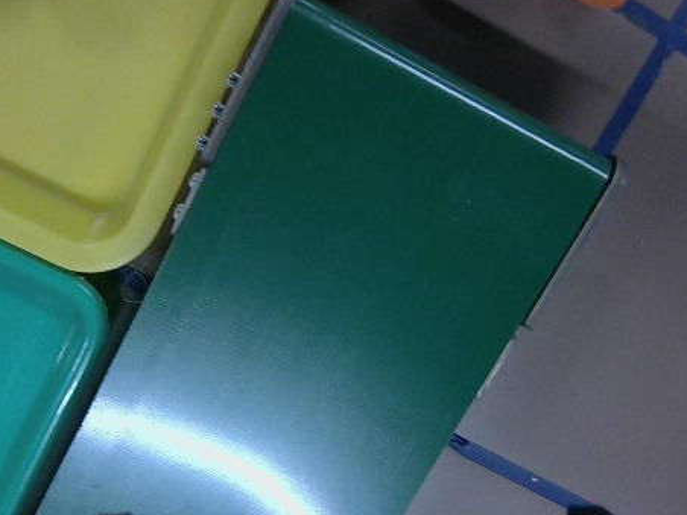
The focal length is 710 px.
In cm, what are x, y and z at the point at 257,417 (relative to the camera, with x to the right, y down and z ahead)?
(-3.8, 7.0, 30.7)

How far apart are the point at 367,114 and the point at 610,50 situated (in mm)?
151

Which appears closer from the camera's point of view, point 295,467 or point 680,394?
point 295,467

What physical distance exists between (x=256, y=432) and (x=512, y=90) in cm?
20.9

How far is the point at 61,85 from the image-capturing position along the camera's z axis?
0.340 meters

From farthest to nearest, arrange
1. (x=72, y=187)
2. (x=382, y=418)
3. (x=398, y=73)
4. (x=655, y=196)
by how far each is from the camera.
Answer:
1. (x=655, y=196)
2. (x=72, y=187)
3. (x=382, y=418)
4. (x=398, y=73)

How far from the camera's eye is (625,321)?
392 millimetres

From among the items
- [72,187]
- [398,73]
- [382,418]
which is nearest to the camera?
[398,73]

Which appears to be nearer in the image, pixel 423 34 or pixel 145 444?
pixel 145 444

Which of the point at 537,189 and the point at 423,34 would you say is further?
the point at 423,34

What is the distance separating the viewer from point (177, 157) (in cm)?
32.3

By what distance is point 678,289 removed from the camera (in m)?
0.391

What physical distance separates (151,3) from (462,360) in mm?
222

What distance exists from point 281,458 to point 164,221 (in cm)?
13.2

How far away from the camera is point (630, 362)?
1.302ft

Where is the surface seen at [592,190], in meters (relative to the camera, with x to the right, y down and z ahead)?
(0.102, -0.028, 0.301)

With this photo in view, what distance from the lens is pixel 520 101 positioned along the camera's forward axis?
1.192ft

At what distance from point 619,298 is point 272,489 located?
21.0cm

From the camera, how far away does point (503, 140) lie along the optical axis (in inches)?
11.59

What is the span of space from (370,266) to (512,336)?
70 millimetres

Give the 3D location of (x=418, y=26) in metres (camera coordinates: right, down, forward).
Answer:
(0.036, -0.113, 0.351)

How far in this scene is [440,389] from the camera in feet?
1.022

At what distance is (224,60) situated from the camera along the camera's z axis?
1.041 feet
